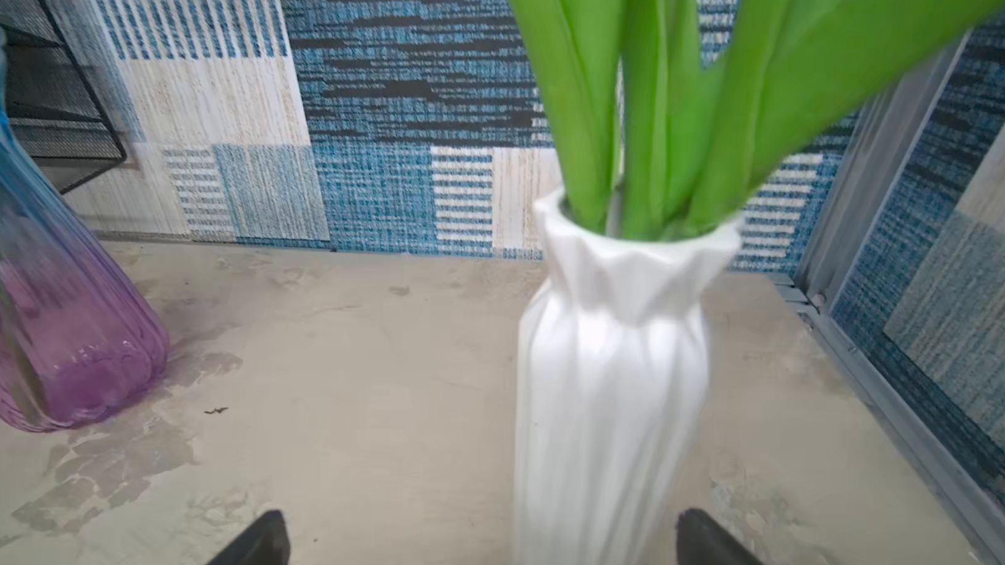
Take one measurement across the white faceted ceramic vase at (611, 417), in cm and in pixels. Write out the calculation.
Actual size ≈ 5.1 cm
Edge pixels: (516, 405), (695, 429)
Apparent size = sqrt((695 - 516)^2 + (429 - 405)^2) = 181 px
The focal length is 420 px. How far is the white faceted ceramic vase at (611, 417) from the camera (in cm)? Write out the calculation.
Distance = focal length * actual size / apparent size = 420 * 5.1 / 181 = 11.8 cm
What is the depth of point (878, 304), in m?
0.375
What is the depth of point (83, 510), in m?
0.247
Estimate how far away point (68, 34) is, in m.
0.457
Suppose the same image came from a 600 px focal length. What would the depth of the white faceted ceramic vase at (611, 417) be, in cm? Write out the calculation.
Distance = focal length * actual size / apparent size = 600 * 5.1 / 181 = 16.9 cm
